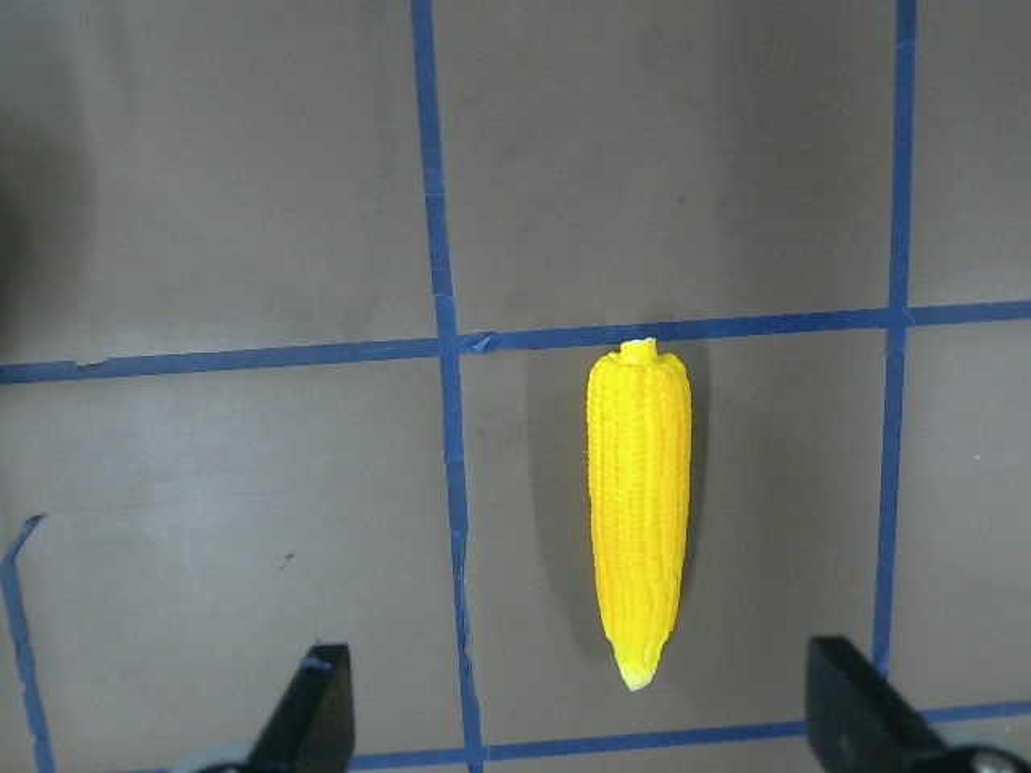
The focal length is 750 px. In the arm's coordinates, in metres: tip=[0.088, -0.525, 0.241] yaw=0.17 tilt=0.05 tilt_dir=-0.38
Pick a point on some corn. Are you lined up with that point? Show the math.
Corn: at (638, 390)
Spot straight below the gripper: (525, 439)
Error right in the picture ~ 0.052 m
Error up in the picture ~ 0.031 m
Picture right, in the arm's axes = (cos(yaw), sin(yaw)) = (cos(0.17), sin(0.17)) = (0.986, 0.169)
Picture up, in the arm's axes = (-sin(yaw), cos(yaw)) = (-0.169, 0.986)
Move = error right * picture right + error up * picture up = 0.052 * (0.986, 0.169) + 0.031 * (-0.169, 0.986) = (0.046, 0.039) m
Target = tip + move = (0.088, -0.525) + (0.046, 0.039) = (0.134, -0.486) m
Length of the move = sqrt(0.046**2 + 0.039**2) = 0.060 m
Lined up (within 0.02 m)? 0.060 >= 0.02, so no
